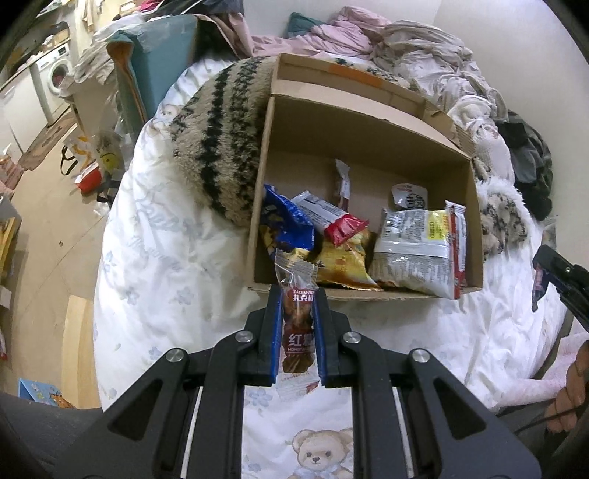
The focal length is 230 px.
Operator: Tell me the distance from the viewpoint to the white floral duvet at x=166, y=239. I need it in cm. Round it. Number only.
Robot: 25
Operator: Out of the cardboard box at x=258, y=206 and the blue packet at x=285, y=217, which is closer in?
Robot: cardboard box
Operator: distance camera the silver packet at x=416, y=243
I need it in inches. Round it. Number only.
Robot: 8
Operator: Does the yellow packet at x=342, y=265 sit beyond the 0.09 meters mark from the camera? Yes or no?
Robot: yes
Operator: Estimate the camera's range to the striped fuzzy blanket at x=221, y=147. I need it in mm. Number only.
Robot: 244
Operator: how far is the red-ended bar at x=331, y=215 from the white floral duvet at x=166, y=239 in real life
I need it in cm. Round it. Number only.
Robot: 20
